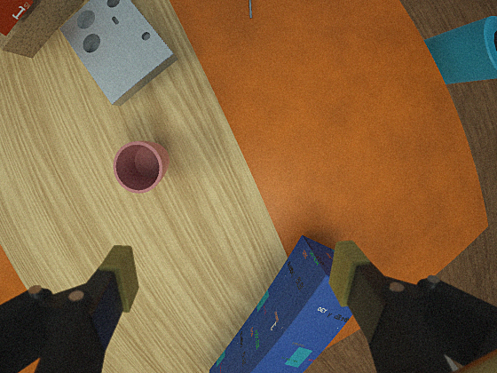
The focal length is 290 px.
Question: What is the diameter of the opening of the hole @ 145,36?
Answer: About 9 millimeters

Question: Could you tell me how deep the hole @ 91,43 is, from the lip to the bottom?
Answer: About 18 millimeters

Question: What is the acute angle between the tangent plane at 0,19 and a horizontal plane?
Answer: About 61°

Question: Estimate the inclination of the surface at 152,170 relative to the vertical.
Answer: About 90°

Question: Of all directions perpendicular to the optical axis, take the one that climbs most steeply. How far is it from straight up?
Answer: About 77°

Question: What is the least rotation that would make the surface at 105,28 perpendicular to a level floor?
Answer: About 90°

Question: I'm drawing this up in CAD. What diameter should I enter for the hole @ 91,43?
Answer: About 21 millimeters

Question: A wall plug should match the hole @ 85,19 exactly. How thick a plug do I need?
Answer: About 22 millimeters

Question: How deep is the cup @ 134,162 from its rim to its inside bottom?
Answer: About 43 millimeters

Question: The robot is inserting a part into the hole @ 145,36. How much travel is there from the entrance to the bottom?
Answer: About 6 millimeters

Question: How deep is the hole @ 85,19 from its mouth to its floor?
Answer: About 12 millimeters

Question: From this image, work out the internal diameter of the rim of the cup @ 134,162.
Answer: About 41 millimeters

